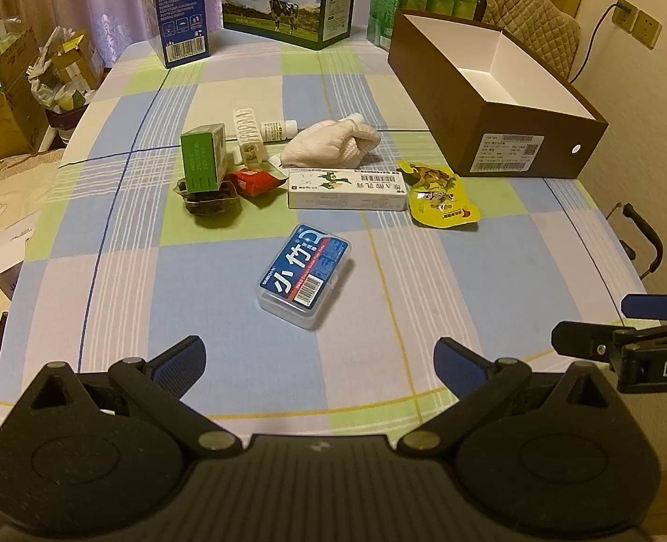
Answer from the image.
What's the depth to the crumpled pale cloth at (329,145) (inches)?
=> About 14.4 inches.
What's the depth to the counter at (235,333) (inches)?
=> About 11.4 inches.
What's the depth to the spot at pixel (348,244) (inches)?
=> About 12.4 inches.
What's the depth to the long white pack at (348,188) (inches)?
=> About 14.1 inches.
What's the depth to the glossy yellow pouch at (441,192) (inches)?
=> About 15.0 inches.
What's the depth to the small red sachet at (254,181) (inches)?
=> About 13.9 inches.
